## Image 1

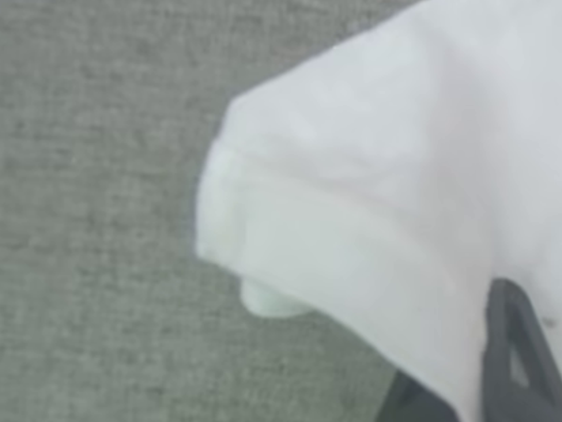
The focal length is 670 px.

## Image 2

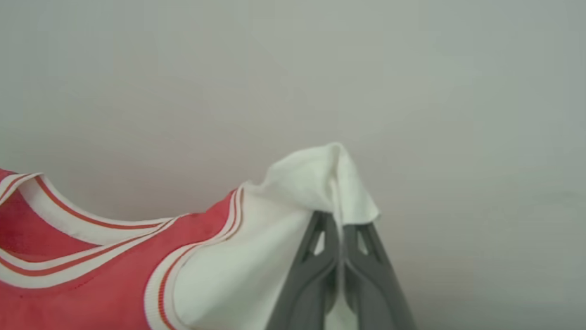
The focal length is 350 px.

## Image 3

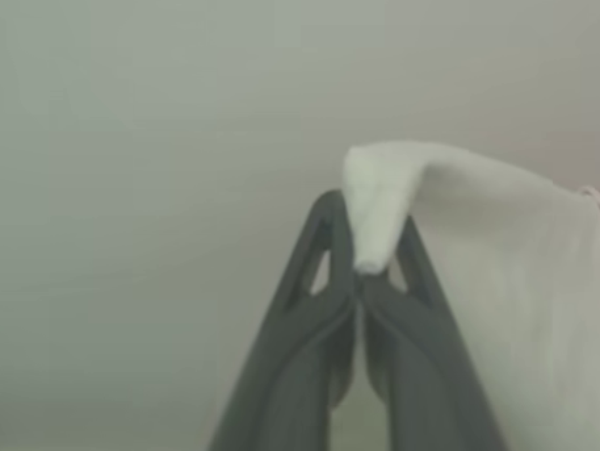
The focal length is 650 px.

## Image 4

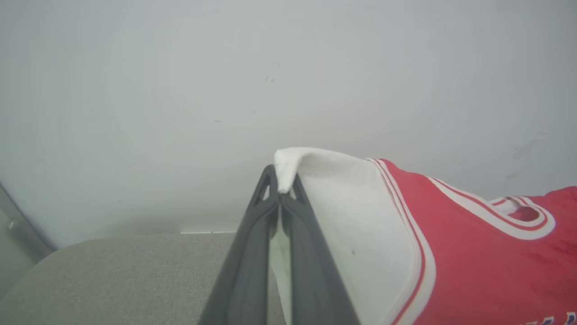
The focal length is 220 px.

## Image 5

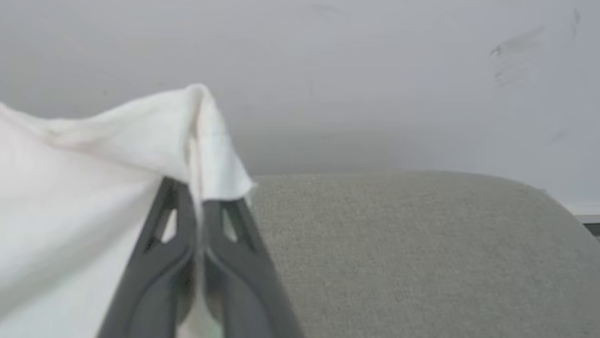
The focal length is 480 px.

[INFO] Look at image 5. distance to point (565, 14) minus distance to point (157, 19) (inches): 3.3
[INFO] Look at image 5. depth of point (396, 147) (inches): 25.2
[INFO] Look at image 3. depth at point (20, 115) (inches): 12.5
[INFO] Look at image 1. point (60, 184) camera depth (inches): 5.1
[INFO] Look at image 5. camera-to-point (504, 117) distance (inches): 24.8
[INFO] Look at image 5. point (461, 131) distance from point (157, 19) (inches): 15.5
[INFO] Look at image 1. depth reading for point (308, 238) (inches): 4.0
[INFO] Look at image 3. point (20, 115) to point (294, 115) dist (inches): 5.2
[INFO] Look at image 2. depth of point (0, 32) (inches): 12.3
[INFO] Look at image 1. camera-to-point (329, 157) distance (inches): 4.3
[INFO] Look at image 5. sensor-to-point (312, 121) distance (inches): 23.0
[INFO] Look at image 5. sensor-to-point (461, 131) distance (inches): 25.1
